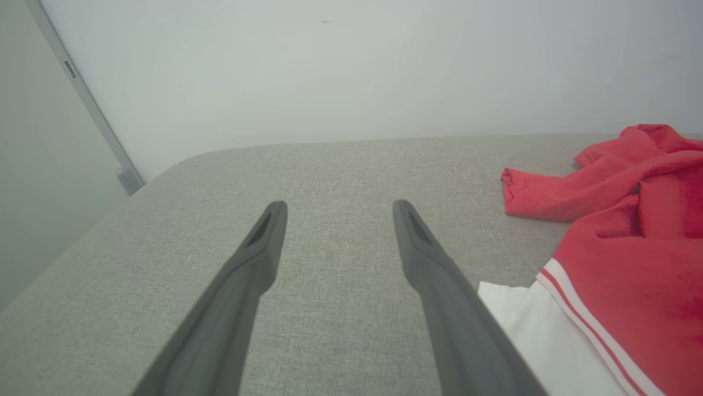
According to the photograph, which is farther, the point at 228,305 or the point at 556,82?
the point at 556,82

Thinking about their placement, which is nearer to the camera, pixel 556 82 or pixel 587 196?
pixel 587 196

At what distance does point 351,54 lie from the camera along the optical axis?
0.54 metres

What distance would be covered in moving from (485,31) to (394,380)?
1.873ft

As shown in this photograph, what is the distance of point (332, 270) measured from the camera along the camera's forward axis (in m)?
0.22

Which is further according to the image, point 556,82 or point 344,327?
point 556,82

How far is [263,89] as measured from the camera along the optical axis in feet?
1.96

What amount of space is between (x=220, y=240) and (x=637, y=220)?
0.35 m

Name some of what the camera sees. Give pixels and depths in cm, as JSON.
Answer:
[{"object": "pale wall", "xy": [351, 65], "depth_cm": 54.7}]

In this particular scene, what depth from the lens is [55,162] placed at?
1.881 ft

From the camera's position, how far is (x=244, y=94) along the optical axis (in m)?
0.61

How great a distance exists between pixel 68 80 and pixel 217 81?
1.206 feet

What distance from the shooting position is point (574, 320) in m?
0.16

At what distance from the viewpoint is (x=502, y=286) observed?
18.7cm

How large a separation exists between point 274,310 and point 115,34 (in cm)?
73.2

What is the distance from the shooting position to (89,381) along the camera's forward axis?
6.70 inches

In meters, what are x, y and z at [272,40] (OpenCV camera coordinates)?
(-0.159, -0.307, 0.536)

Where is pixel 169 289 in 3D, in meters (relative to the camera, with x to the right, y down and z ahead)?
(-0.155, 0.084, 0.224)
